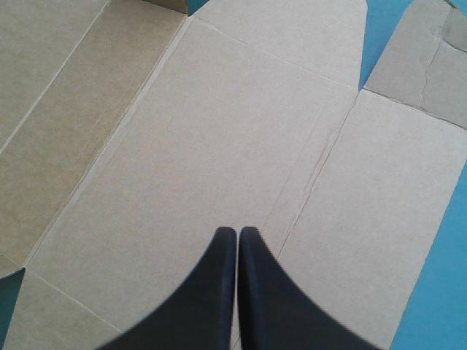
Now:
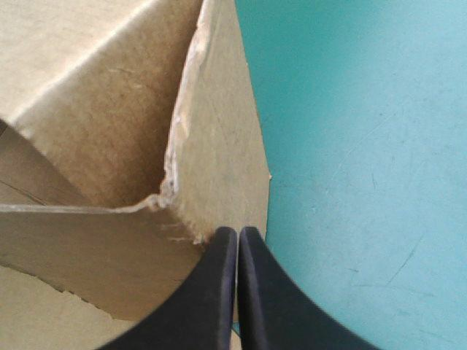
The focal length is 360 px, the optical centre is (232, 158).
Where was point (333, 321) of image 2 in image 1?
on the gripper
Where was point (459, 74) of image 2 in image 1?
out of view
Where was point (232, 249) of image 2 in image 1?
on the gripper
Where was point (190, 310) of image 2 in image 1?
on the gripper
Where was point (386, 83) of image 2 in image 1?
out of view
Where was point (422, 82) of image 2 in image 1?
out of view
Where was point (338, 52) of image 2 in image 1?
out of view
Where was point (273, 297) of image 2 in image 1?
on the gripper
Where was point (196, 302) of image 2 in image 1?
on the gripper
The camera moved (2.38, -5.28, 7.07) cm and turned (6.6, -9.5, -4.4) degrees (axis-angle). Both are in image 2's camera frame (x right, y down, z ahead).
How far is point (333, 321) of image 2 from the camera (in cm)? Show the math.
Same point in image 1: it moves with the camera, so can't triangulate
Estimated depth: about 7.0 cm
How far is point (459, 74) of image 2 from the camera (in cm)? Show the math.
Same point in image 1: out of view, so can't triangulate
Estimated depth: about 27.4 cm
